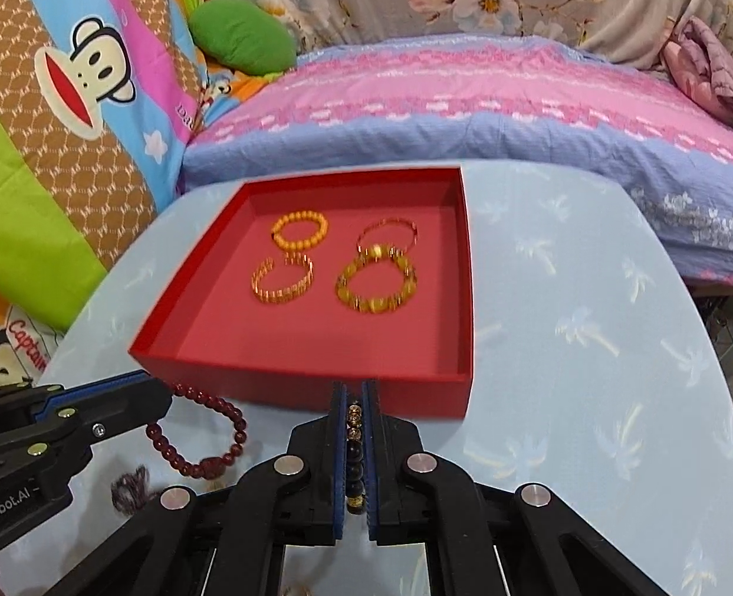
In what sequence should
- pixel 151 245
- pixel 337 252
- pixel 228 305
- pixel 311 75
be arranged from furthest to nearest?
pixel 311 75 > pixel 151 245 > pixel 337 252 > pixel 228 305

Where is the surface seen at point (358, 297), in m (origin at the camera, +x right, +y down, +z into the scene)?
(-0.007, 0.000, 0.291)

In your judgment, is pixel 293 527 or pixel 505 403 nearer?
pixel 293 527

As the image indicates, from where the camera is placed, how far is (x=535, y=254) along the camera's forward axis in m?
0.304

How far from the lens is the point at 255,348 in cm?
28.0

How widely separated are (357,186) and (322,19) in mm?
1018

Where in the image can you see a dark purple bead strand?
(131, 487)

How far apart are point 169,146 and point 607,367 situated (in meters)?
0.678

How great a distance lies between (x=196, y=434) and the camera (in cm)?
23.3

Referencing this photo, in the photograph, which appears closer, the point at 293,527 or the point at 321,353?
the point at 293,527

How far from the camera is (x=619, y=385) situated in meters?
0.204

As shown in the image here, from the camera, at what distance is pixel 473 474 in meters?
0.189

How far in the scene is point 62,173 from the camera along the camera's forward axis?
1.129ft

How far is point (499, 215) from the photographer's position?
13.86 inches

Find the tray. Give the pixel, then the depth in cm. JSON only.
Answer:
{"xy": [305, 375], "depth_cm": 19.6}

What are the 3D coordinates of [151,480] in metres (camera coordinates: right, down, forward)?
(-0.156, 0.133, 0.208)

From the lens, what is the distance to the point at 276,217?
0.409m

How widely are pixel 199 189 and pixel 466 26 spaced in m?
1.008

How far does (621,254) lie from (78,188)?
2.137 ft
